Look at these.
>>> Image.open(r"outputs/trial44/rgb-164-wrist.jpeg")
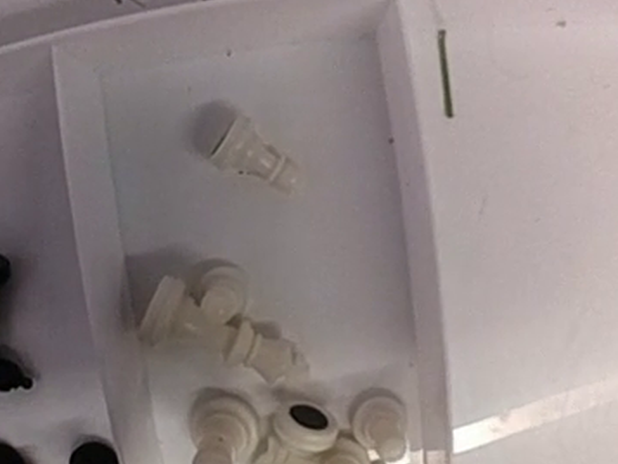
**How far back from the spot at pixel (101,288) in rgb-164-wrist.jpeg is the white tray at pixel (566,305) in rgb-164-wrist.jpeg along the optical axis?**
2.7 centimetres

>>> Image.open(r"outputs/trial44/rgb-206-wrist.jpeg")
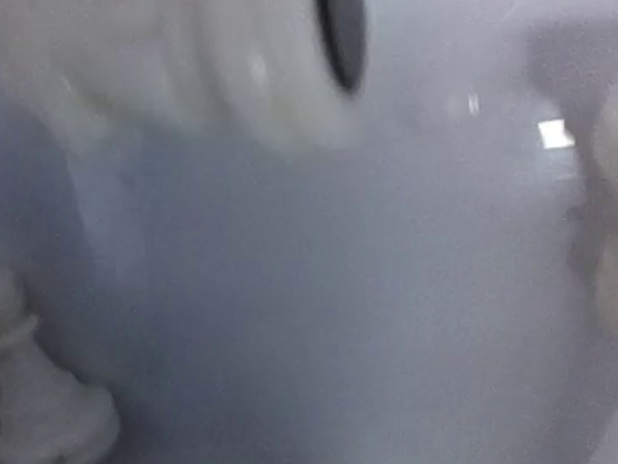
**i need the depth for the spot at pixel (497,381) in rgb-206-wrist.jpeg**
6.3 centimetres

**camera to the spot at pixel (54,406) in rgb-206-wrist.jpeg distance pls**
6.0 centimetres

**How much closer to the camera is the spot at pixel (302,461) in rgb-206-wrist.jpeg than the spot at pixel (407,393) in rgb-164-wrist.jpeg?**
9.0 centimetres

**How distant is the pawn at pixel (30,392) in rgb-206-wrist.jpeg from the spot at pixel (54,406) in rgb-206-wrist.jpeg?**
0.3 centimetres

